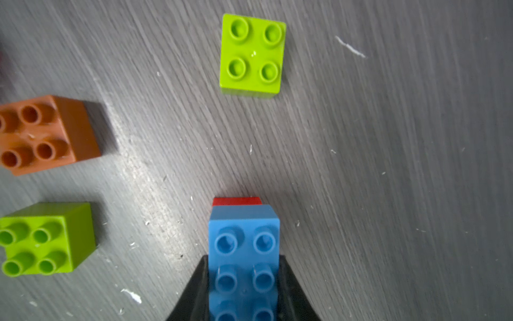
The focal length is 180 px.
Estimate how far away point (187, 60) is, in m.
0.106
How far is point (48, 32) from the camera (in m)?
0.098
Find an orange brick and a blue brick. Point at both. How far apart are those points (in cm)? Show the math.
Orange brick: at (47, 135), depth ~ 8.8 cm
Blue brick: at (243, 228), depth ~ 7.6 cm
Gap in the image plane ~ 10.4 cm
Depth gap = 8.8 - 7.6 = 1.2 cm
Total distance = sqrt(gap in the image plane**2 + depth gap**2) = sqrt(10.4**2 + 1.2**2) = 10.5 cm
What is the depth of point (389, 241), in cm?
13.6
